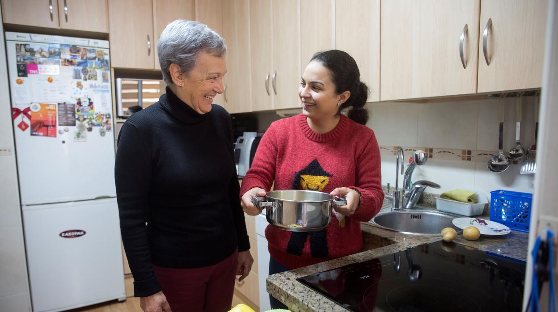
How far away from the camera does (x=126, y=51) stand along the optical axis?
93.7 inches

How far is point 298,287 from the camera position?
80 centimetres

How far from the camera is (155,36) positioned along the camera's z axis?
2.48m

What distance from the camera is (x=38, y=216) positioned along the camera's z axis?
84.9 inches

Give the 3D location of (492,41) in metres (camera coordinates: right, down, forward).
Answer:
(0.67, -0.36, 1.09)

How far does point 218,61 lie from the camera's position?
3.40 feet

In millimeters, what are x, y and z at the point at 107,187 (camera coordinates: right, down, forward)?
(-1155, 209, 2326)

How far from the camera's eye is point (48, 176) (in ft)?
7.09

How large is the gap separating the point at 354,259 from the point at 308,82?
54 centimetres

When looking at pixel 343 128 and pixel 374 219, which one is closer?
pixel 343 128

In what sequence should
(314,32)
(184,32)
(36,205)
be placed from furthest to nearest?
(36,205)
(314,32)
(184,32)

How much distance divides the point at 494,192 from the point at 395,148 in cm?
58

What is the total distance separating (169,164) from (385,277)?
0.68 meters

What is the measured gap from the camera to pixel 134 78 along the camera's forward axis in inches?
106

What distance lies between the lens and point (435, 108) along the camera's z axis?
1623 mm

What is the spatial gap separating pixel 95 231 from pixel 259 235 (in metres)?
1.15

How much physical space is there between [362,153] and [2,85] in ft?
7.01

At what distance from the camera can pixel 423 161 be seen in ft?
5.11

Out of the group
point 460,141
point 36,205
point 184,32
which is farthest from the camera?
point 36,205

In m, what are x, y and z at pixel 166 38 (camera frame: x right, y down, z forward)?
(-0.32, -0.34, 0.99)

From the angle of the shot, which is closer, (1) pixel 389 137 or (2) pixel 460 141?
(2) pixel 460 141

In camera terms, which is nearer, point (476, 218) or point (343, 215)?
point (343, 215)

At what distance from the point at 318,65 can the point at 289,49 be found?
101 cm
